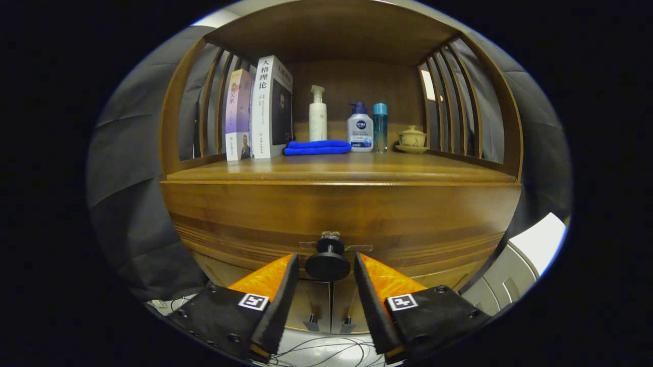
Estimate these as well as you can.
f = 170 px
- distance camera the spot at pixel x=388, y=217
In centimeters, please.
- Around 15.3 cm.
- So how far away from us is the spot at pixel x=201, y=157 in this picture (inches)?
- 9.9 in.
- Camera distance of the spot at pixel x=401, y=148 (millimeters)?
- Looks like 390 mm.
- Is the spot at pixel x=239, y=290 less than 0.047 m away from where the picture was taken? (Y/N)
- N
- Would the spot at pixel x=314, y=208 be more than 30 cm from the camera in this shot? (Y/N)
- N
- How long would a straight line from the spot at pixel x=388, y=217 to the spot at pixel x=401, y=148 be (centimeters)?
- Around 30.9 cm, point to point.
